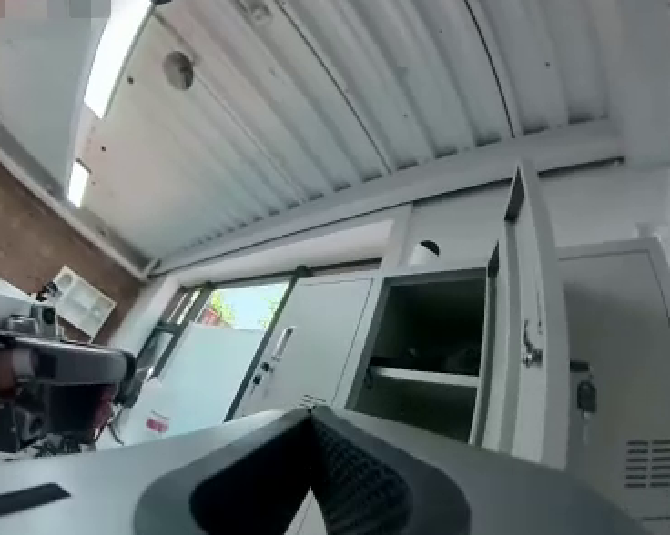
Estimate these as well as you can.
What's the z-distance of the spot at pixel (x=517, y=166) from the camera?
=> 33 centimetres
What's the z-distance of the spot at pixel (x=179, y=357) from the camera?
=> 271 centimetres
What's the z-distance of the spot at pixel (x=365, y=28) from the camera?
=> 105 centimetres
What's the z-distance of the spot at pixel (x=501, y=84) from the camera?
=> 105 centimetres
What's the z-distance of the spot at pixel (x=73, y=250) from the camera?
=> 329 centimetres
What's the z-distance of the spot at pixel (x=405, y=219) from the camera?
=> 149 centimetres
